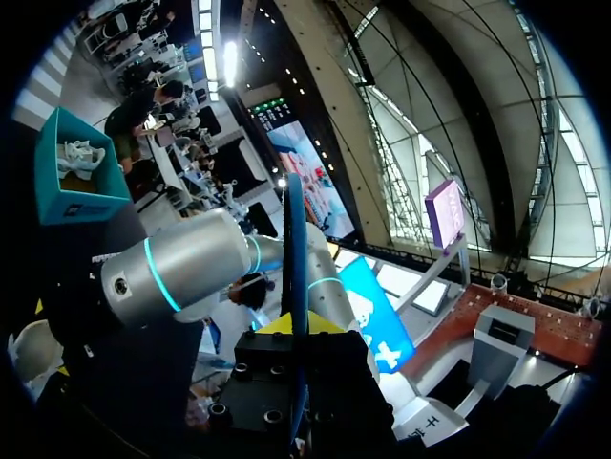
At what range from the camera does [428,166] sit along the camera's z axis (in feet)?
14.517

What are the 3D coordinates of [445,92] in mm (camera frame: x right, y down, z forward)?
(3124, -3125, 2768)

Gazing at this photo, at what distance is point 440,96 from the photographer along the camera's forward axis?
9.712 ft

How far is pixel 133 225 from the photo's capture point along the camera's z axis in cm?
68.2

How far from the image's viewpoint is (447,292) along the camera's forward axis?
7.456 ft

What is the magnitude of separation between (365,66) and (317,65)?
57.25 inches

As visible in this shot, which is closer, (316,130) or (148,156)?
(148,156)

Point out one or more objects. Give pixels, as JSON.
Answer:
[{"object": "insole", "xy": [296, 250]}]

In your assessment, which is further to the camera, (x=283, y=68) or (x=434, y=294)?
(x=283, y=68)

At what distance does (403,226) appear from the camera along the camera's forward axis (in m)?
5.571

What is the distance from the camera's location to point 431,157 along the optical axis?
4170mm

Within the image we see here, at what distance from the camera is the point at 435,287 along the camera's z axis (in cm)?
248.8

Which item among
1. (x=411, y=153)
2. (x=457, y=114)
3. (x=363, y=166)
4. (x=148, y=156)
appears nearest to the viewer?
(x=148, y=156)

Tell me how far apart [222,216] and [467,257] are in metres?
2.937

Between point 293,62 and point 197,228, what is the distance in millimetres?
7183

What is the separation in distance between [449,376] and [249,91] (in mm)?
8161

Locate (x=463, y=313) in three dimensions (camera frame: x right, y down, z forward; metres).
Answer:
(2.008, 0.988, 1.800)

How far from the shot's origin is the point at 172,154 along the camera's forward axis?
2302 mm
